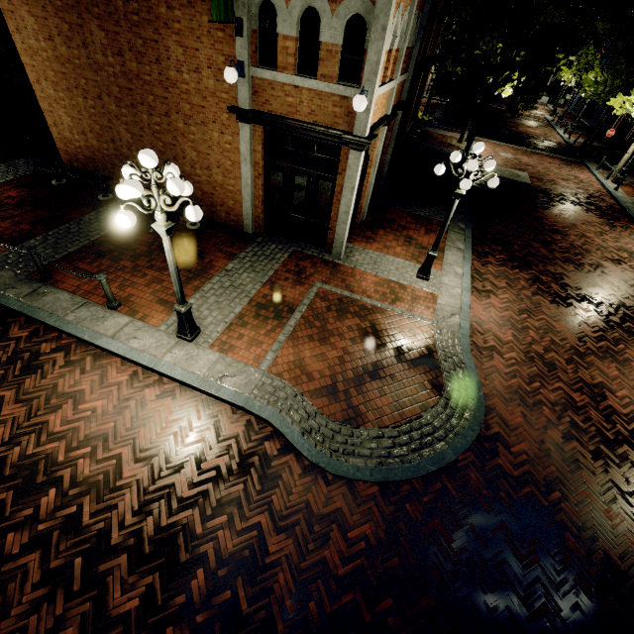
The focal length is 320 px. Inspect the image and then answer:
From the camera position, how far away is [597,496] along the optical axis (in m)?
5.54

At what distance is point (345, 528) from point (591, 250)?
14.4 m

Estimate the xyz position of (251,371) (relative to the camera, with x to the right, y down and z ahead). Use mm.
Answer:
(-1322, 1103, 6359)

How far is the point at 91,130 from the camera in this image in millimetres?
9992

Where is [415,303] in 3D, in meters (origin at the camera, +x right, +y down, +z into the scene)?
(2.68, -0.36, 8.61)

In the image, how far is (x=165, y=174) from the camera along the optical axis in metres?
4.44

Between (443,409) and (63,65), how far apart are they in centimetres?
1346

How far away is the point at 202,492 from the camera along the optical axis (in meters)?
4.85

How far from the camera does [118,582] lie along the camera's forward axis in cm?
401

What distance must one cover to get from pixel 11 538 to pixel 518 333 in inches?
417

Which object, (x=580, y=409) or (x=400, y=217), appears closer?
(x=580, y=409)

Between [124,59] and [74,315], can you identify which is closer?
[74,315]

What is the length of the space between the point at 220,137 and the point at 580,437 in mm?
10991

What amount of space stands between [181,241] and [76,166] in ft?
17.3

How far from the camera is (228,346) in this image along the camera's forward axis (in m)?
6.79

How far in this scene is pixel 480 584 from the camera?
4441 millimetres

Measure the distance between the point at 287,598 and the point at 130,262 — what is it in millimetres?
8109

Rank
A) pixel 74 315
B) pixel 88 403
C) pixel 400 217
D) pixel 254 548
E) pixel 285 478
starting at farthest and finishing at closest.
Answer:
pixel 400 217 > pixel 74 315 > pixel 88 403 > pixel 285 478 > pixel 254 548

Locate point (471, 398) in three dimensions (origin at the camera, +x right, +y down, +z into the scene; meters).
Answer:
(3.24, 1.72, 6.66)

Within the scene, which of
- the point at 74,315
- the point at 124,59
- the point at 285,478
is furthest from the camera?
the point at 124,59

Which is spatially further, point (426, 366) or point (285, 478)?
point (426, 366)

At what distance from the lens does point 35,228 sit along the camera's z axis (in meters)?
9.00

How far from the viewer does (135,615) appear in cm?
382
